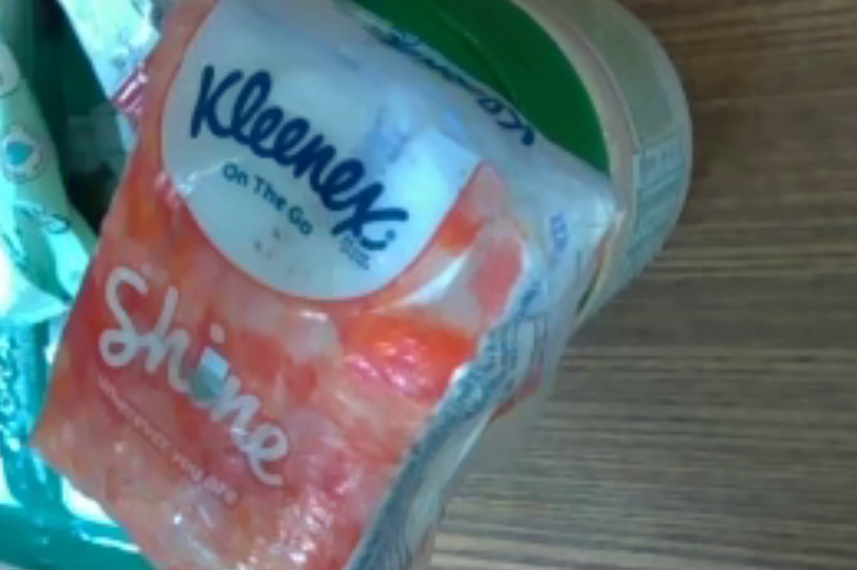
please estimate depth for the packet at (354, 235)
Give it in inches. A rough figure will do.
4in
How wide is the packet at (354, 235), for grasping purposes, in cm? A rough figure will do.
5cm
